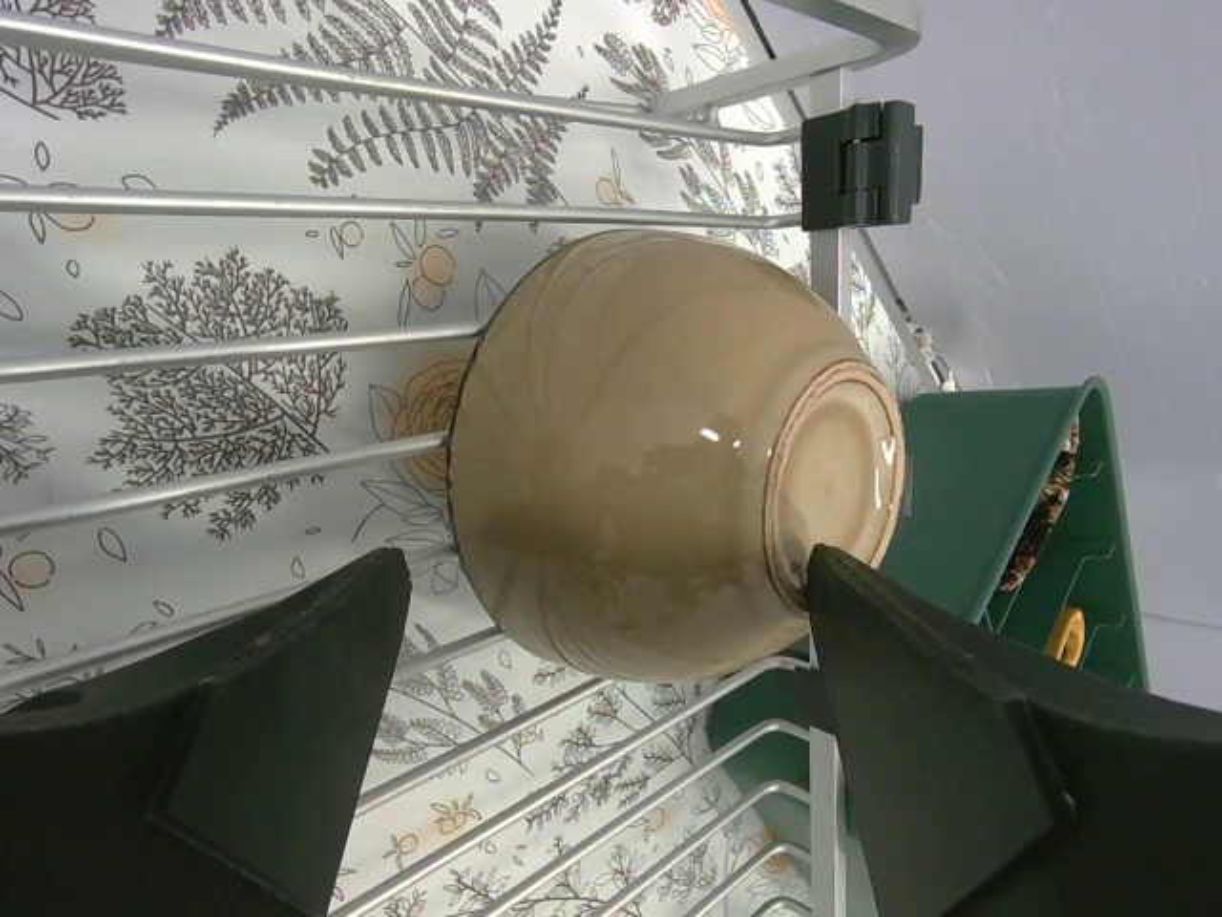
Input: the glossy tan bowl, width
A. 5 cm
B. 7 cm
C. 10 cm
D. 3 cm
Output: C
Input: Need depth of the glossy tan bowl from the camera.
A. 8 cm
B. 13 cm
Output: B
